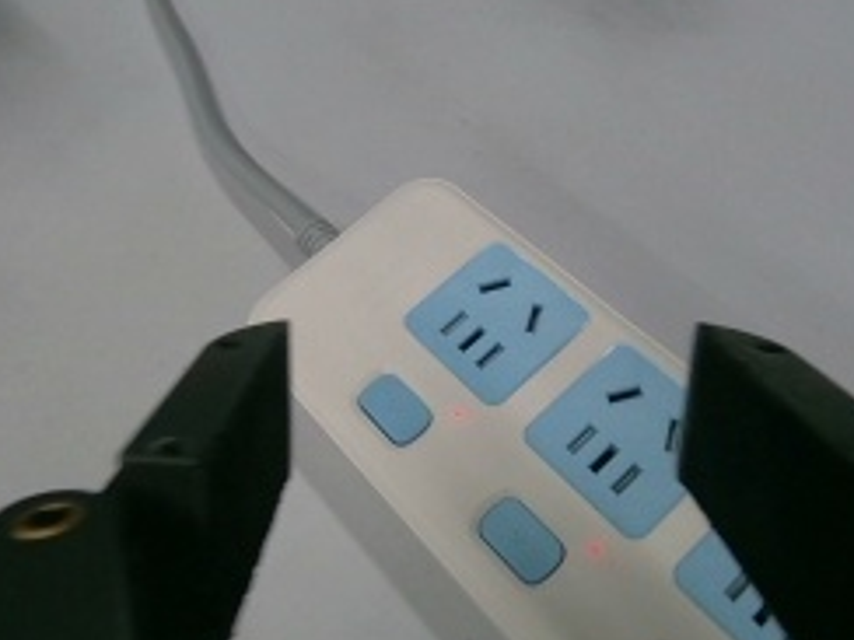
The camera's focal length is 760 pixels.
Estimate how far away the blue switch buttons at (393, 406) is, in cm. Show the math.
Real span ≈ 1.8 cm
Edges: (369, 382), (421, 434)
Span in pixels = sqrt((421 - 369)^2 + (434 - 382)^2) = 74 px
Distance from the camera = focal length * real span / span in pixels = 760 * 1.8 / 74 = 18.5 cm
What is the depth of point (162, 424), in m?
0.077
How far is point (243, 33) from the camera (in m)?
0.302
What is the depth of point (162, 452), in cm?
7.2
